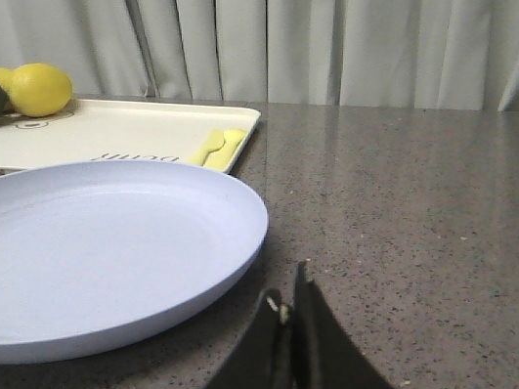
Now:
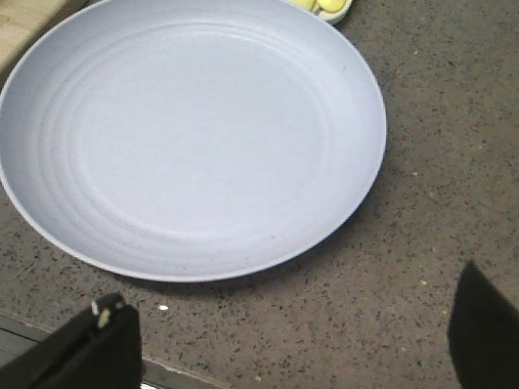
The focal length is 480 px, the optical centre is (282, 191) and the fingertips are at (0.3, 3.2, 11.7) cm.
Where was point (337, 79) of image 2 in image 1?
[223, 205]
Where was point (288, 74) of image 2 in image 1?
[180, 213]
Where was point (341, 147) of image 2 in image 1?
[233, 246]
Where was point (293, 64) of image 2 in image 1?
[184, 206]
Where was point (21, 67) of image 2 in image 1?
out of view
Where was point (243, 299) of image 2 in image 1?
[135, 384]
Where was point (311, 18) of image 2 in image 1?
[194, 168]
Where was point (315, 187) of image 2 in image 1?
[210, 278]
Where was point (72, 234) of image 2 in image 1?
out of view
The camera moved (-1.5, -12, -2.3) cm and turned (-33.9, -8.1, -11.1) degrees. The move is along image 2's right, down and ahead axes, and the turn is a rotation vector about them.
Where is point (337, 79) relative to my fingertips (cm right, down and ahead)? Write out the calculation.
Match in image 1: (223, 205)
Lens distortion: small
Without the rotation = (223, 205) rotated by (33.9, 8.1, 11.1) degrees = (318, -116)
Shift in y = -116 − 79 = -195 px
Pixels from centre = -116 − 191 = -307 px
Depth = (focal length × move down − pixels from centre × move ahead) ÷ shift = (480 × (-12) − (-307) × (-2.3)) ÷ (-195) = (-5760 − 706.1) ÷ (-195) = -6466.1 ÷ (-195) = 33.2 cm
Right of the camera = (x − centre x) × depth ÷ focal length = (337 − 282) × 33.2 ÷ 480 = 3.8 cm
Down from the camera = (y − centre y) × depth ÷ focal length = (79 − 191) × 33.2 ÷ 480 = -7.7 cm
From the fingertips = (right, down, depth) − fingertips = (3.8, -7.7, 33.2) − (0.3, 3.2, 11.7) = (3.5, -10.9, 21.5) cm
Between the fingers? no
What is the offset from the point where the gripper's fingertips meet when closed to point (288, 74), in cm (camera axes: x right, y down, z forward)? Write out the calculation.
Match in image 1: (180, 213)
Lens distortion: small
Without the rotation = (180, 213) rotated by (33.9, 8.1, 11.1) degrees = (268, -114)
Shift in y = -114 − 74 = -188 px
Pixels from centre = -114 − 191 = -305 px
Depth = (focal length × move down − pixels from centre × move ahead) ÷ shift = (480 × (-12) − (-305) × (-2.3)) ÷ (-188) = (-5760 − 701.5) ÷ (-188) = -6461.5 ÷ (-188) = 34.4 cm
Right of the camera = (x − centre x) × depth ÷ focal length = (288 − 282) × 34.4 ÷ 480 = 0.4 cm
Down from the camera = (y − centre y) × depth ÷ focal length = (74 − 191) × 34.4 ÷ 480 = -8.4 cm
From the fingertips = (right, down, depth) − fingertips = (0.4, -8.4, 34.4) − (0.3, 3.2, 11.7) = (0.1, -11.6, 22.7) cm
Between the fingers? no
